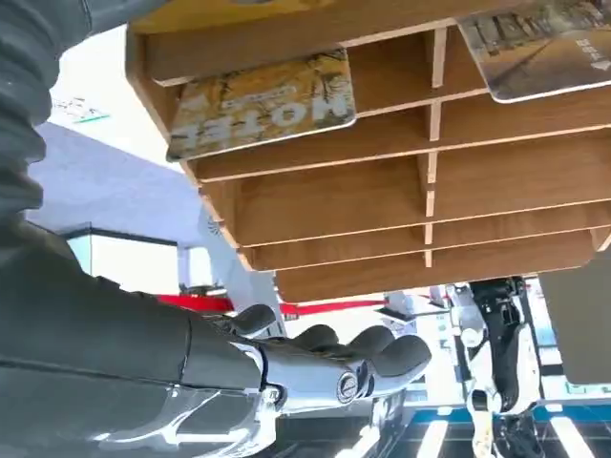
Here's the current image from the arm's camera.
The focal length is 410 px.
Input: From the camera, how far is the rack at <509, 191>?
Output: 19.9 cm.
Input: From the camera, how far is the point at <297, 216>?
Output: 21.4 cm.
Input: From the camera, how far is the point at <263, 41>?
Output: 13.0 cm.
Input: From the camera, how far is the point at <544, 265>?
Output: 23.4 cm.
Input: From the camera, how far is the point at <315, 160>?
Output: 16.9 cm.
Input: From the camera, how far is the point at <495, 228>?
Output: 21.8 cm.
